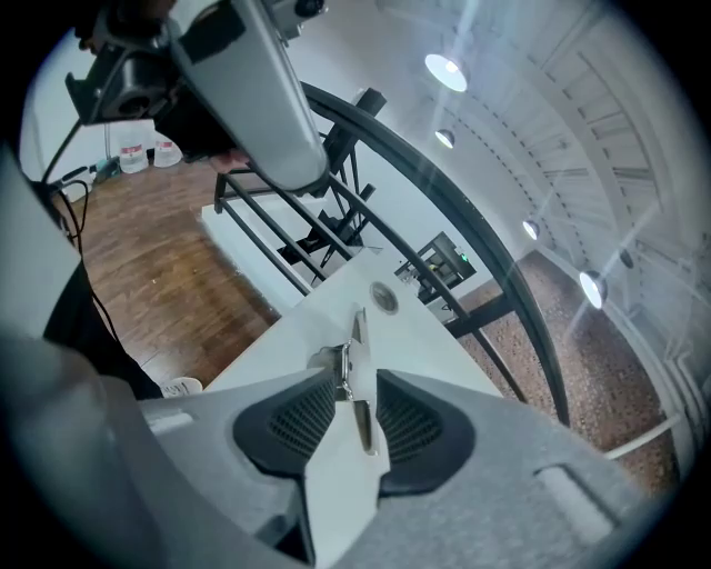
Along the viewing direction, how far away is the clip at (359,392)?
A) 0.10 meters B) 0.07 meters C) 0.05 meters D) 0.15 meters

D) 0.15 meters

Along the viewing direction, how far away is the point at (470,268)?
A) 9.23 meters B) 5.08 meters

B) 5.08 meters

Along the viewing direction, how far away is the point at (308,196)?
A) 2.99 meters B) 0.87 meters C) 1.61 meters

C) 1.61 meters

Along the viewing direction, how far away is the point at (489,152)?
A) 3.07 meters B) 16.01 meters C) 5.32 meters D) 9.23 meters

A) 3.07 meters

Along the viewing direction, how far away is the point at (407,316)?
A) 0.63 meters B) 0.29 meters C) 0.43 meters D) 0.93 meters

B) 0.29 meters

